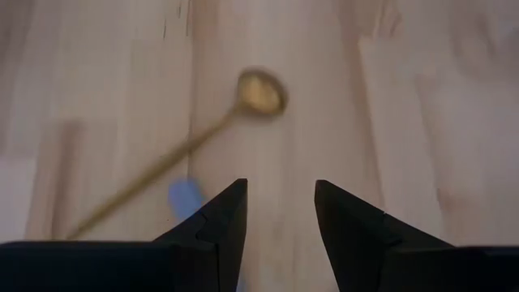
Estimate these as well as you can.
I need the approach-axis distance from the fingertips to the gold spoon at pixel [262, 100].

About 9.1 centimeters

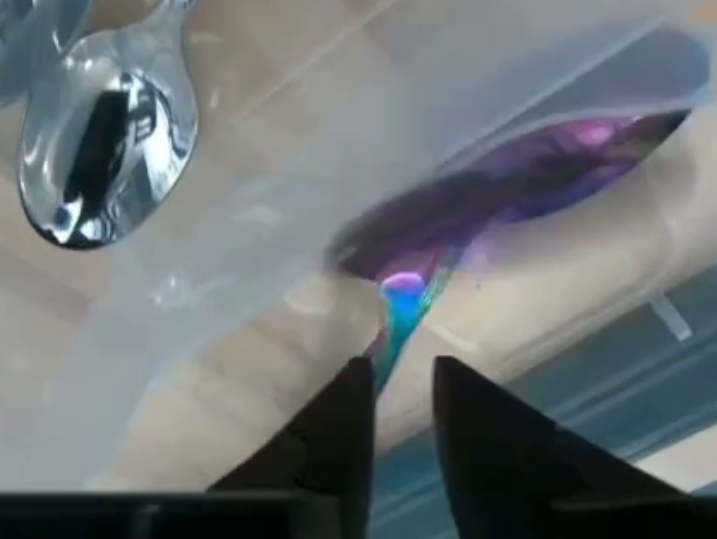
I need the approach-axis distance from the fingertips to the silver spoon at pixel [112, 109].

About 2.6 centimeters

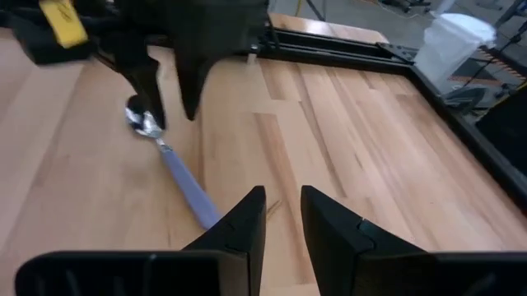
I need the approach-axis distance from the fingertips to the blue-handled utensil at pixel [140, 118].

About 16.8 centimeters

